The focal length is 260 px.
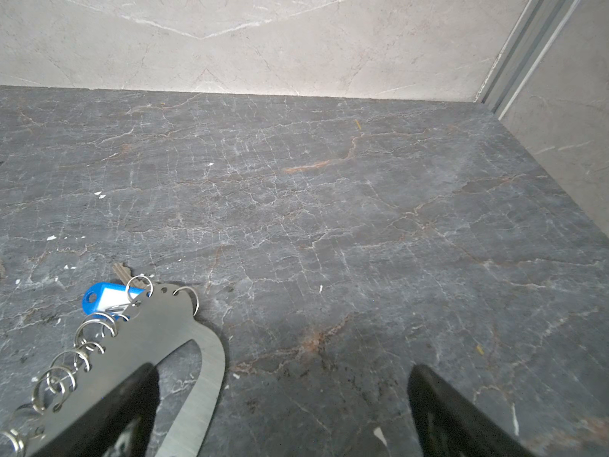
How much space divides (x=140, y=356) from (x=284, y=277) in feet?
0.34

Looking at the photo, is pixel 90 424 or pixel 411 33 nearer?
pixel 90 424

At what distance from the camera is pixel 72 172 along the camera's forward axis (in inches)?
9.83

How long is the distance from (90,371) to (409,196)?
28.6cm

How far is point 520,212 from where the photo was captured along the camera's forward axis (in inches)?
10.33

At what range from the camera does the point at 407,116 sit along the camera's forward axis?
36.4 cm

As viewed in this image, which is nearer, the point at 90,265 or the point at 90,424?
the point at 90,424

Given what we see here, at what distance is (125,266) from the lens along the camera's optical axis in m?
0.19

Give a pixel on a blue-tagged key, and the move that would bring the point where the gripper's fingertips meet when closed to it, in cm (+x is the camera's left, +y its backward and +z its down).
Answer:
(102, 298), offset (13.1, -7.3, -0.6)

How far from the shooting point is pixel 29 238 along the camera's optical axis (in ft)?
0.65

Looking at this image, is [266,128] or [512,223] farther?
[266,128]

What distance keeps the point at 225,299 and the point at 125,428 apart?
0.369 ft

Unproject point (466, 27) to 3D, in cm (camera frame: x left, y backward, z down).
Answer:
(-21.8, -36.8, -25.6)

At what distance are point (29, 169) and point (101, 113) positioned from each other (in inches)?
4.52

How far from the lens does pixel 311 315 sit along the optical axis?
181 millimetres

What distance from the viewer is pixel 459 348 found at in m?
0.18

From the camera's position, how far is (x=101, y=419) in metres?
0.07

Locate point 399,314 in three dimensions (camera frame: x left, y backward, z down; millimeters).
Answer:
(-66, -187, 57)
